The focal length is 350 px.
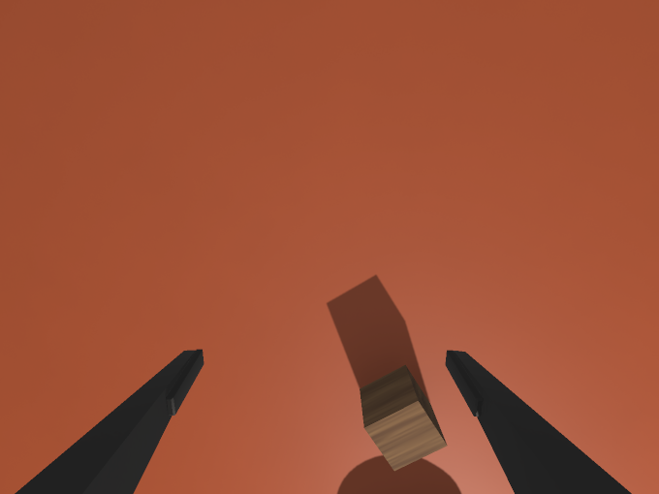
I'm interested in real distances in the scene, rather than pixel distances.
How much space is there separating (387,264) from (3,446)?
283 millimetres

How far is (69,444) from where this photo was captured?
0.231 m

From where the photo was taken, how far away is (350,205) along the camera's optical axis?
0.625ft

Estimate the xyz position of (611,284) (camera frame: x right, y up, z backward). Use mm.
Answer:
(160, -21, -200)

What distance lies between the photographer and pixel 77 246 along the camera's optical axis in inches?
7.78

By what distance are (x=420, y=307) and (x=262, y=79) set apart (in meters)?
0.152

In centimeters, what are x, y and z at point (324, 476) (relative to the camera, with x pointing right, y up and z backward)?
(-0.4, -15.3, -23.5)

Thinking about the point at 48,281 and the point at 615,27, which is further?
the point at 48,281

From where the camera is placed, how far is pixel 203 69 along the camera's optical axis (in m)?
0.174

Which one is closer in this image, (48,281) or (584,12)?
(584,12)

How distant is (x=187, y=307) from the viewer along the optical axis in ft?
0.677

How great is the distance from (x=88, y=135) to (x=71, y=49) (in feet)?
0.136

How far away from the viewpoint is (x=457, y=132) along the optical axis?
181mm

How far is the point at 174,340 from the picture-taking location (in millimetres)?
212

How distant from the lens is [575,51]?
17.1cm

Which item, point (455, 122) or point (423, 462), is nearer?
point (455, 122)

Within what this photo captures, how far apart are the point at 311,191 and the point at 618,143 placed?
0.528 ft
